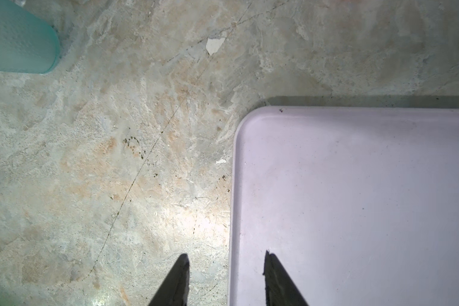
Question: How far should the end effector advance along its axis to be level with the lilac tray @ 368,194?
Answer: 8.7 centimetres forward.

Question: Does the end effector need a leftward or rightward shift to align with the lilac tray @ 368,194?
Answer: The answer is right.

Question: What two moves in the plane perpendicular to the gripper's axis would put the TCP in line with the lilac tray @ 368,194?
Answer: You'd move 13.4 centimetres right and 3.1 centimetres down.

